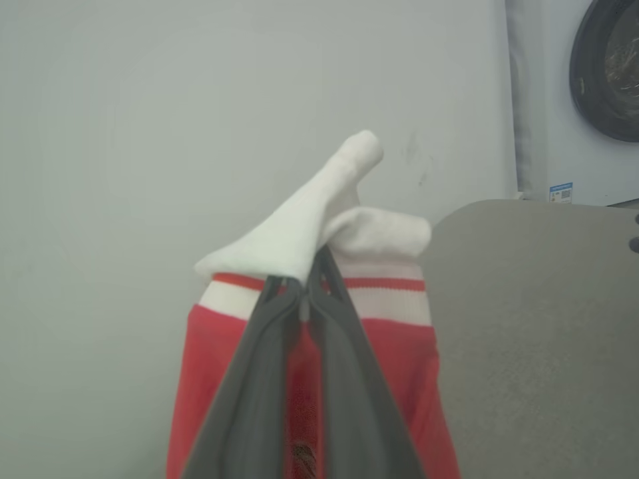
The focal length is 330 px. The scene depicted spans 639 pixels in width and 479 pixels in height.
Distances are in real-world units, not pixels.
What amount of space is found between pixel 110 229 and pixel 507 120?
998mm

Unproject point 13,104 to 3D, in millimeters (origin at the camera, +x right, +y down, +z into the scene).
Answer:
(-338, -150, 333)

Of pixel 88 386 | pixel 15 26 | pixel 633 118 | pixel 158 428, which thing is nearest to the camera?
pixel 15 26

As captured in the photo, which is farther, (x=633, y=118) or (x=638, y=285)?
(x=633, y=118)

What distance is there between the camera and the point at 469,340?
376mm

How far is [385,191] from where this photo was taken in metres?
0.683

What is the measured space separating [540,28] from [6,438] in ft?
4.088

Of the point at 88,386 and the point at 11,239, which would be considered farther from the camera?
the point at 88,386

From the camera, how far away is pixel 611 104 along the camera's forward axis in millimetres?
834

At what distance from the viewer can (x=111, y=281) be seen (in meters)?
0.426

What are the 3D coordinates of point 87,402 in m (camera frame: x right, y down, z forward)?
(-0.320, 0.226, 0.436)

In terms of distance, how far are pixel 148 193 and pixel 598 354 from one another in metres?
0.549

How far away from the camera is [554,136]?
34.21 inches

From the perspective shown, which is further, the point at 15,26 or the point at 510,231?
the point at 510,231

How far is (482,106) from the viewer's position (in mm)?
827

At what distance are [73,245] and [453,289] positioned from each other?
0.507 metres

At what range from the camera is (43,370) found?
400 mm

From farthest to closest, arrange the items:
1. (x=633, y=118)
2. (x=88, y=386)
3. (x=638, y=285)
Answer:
(x=633, y=118) > (x=88, y=386) > (x=638, y=285)

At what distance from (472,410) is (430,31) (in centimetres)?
71.4

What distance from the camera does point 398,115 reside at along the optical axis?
0.663 metres

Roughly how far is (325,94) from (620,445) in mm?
567

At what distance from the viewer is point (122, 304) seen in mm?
439

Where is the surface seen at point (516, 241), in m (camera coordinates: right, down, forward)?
(0.312, 0.004, 0.515)
